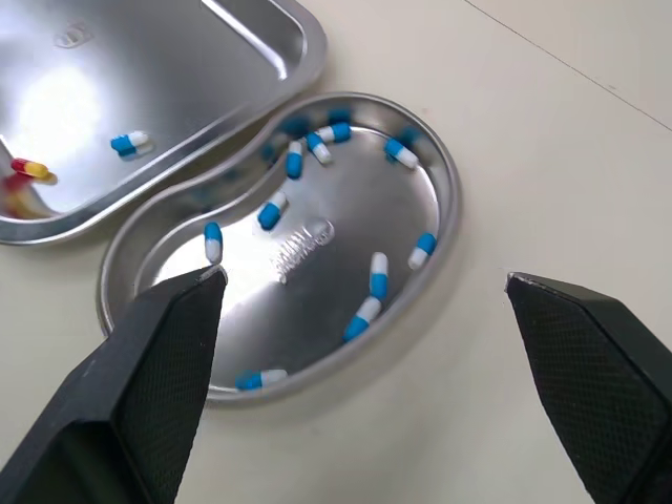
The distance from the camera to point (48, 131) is 9.2 in.
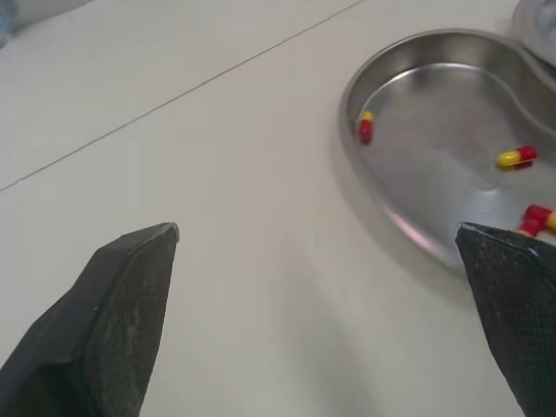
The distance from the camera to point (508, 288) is 3.1 in.
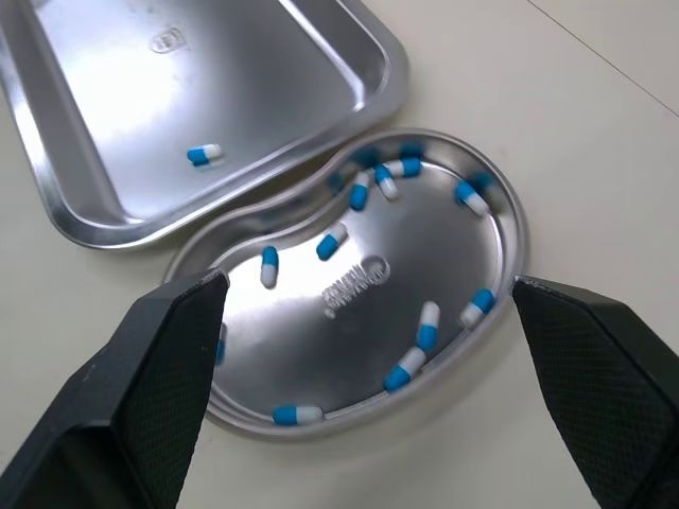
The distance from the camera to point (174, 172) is 9.3 in.
